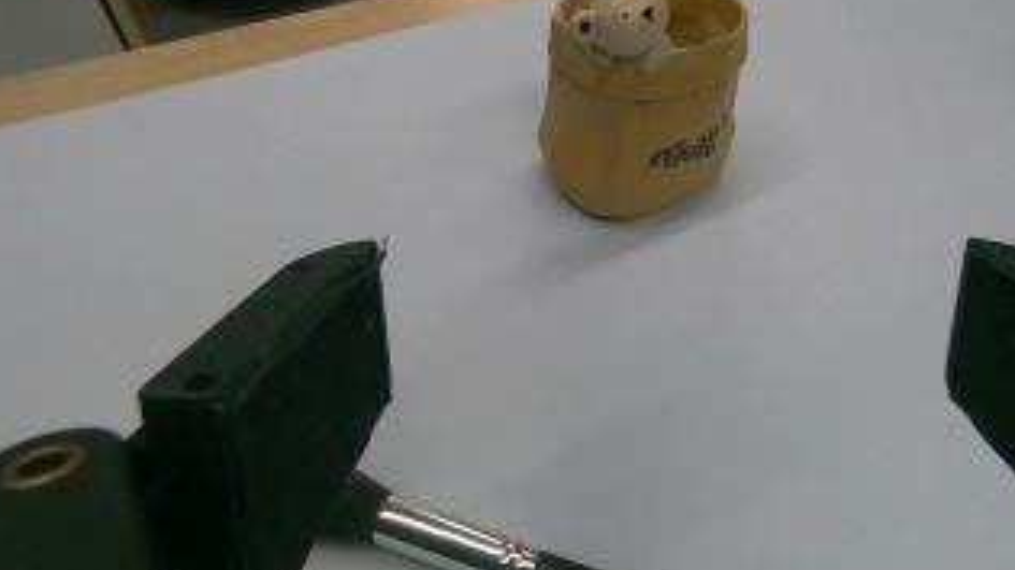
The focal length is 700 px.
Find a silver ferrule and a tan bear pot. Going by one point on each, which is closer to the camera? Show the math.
Silver ferrule: at (417, 532), depth ≈ 19.5 cm
Tan bear pot: at (636, 127), depth ≈ 26.6 cm
Comparison: 19.5 < 26.6
Closer: silver ferrule
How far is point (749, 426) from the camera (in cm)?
22.9
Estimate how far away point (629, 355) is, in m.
0.25
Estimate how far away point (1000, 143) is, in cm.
34.6
